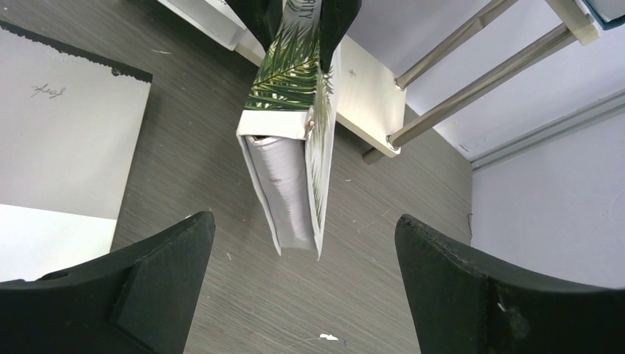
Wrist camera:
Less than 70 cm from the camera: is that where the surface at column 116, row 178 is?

yes

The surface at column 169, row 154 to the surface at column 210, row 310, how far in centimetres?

19.0

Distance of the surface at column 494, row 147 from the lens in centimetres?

78.8

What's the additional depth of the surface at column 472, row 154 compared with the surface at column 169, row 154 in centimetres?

42.6

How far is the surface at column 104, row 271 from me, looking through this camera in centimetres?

7.9

